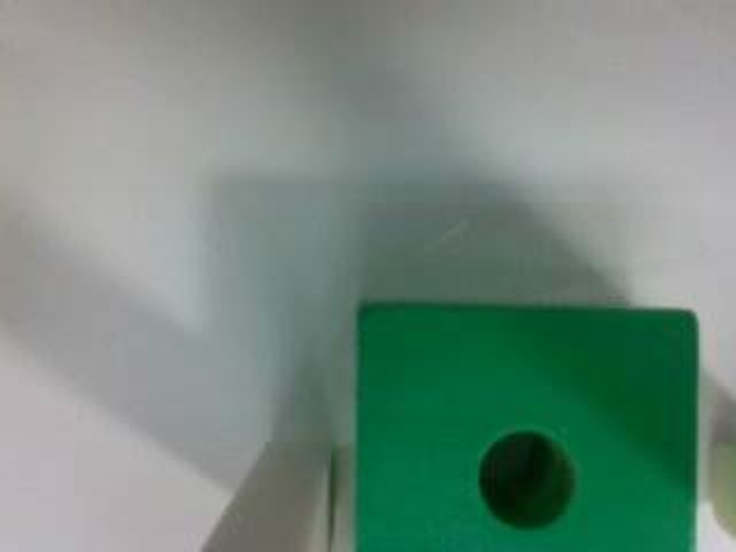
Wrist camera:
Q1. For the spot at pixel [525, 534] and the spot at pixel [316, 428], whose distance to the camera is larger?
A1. spot at pixel [316, 428]

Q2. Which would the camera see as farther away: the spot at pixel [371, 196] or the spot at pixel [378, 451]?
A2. spot at pixel [371, 196]

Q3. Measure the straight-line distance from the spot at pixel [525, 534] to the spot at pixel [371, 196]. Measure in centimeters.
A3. 7.4

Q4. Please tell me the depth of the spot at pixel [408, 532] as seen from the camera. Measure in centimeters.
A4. 12.3

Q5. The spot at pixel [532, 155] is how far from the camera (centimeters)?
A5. 15.3

